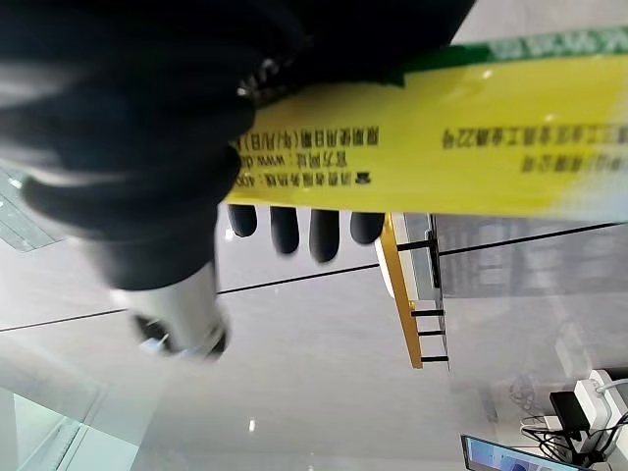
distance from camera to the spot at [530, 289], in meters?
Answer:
Looks like 0.513 m.
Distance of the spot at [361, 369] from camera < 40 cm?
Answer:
no
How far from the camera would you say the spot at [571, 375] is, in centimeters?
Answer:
Somewhere near 65.1 cm.
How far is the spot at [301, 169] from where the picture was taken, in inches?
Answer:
The depth is 4.0 in.
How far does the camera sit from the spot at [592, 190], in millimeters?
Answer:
That's 68 mm.
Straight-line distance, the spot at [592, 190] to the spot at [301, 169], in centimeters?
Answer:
Roughly 7.4 cm in a straight line.
